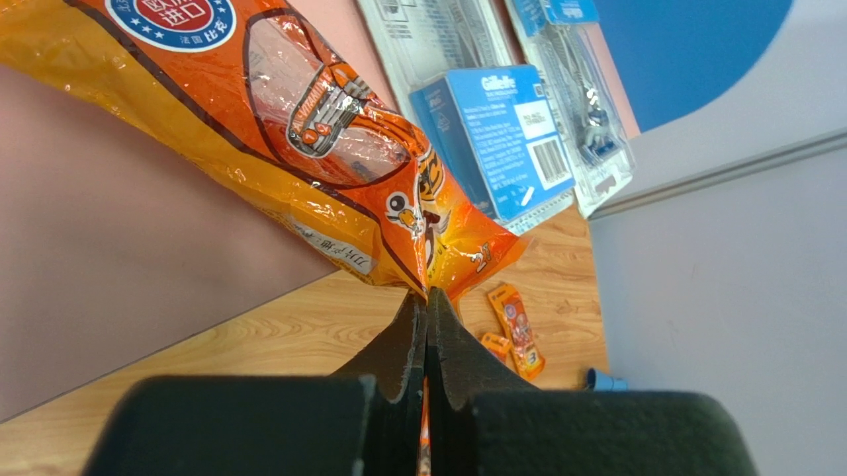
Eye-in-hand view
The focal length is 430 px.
To be in line with the crinkly orange plastic bag @ (219, 73), the fingertips should slide 54 mm left.
Counting only the direction the gripper points, the crinkly orange plastic bag @ (219, 73) is ahead of the jaw tips by 23 mm.
